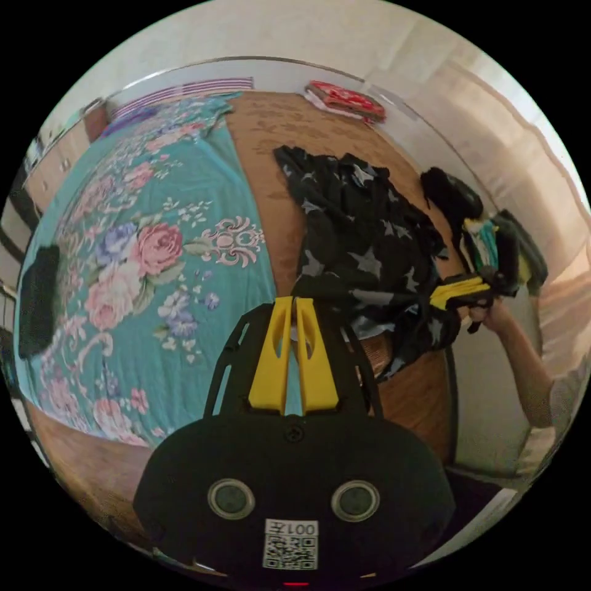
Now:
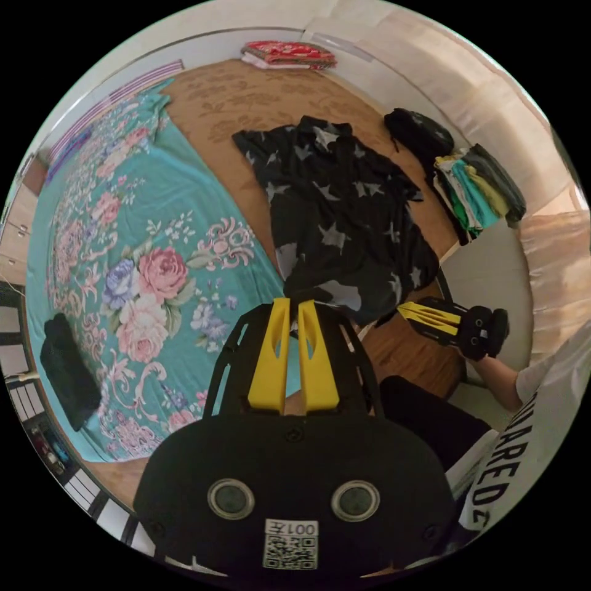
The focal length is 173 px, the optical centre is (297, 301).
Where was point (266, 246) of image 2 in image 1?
[273, 255]
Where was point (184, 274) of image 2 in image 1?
[176, 255]
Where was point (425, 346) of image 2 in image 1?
[421, 422]
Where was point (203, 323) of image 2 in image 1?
[171, 313]
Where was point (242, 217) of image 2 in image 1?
[259, 220]
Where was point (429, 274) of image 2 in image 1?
[450, 331]
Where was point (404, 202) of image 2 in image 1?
[430, 254]
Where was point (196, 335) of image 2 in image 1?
[159, 323]
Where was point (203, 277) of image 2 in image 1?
[193, 264]
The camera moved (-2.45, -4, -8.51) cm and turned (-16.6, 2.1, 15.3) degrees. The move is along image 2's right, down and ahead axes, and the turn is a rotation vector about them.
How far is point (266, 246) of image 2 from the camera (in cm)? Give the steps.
Match in image 1: (273, 255)
Lens distortion: small
With the camera's turn undone = (273, 255) rotated by (16.6, -2.1, -15.3) degrees = (243, 206)
Disparity in y = 206 − 246 = -40 px
Pixels from centre = 206 − 301 = -95 px
Depth = (focal length × move down − pixels from centre × move ahead) / disparity = (173 × (-4) − (-95) × (-8.51)) / (-40) = (-692 − 808.45) / (-40) = -1500.45 / (-40) = 37.5 cm
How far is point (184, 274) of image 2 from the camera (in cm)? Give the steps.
Match in image 1: (176, 255)
Lens distortion: too large to triangulate
Depth ≈ 33.5 cm
